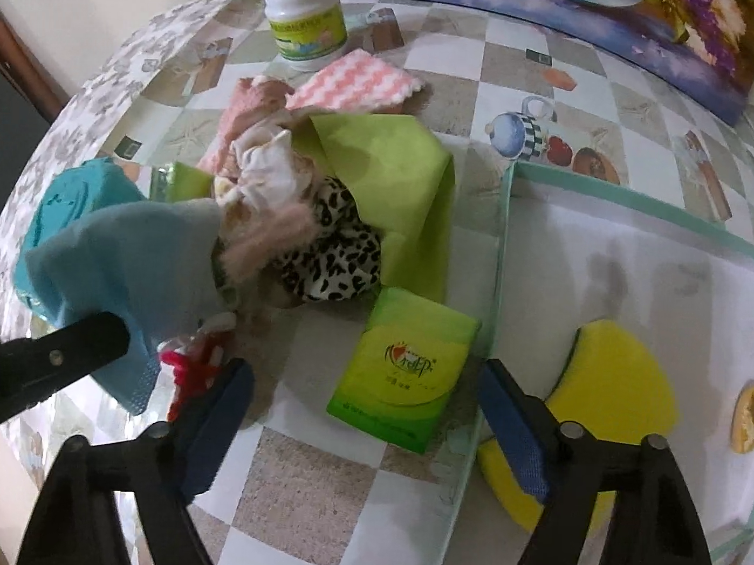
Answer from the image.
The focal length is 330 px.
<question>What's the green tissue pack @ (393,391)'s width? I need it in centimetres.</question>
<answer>The green tissue pack @ (393,391): about 4.4 cm.</answer>
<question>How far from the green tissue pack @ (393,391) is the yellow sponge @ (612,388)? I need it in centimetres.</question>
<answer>That's roughly 9.7 cm.</answer>
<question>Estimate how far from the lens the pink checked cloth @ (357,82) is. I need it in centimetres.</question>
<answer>Roughly 21.0 cm.</answer>
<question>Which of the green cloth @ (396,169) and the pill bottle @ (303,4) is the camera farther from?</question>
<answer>The pill bottle, it's more distant.</answer>
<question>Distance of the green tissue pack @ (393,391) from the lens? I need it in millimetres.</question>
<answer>The depth is 129 mm.</answer>
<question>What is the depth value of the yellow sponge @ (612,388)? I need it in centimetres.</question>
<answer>That's 10.5 cm.</answer>
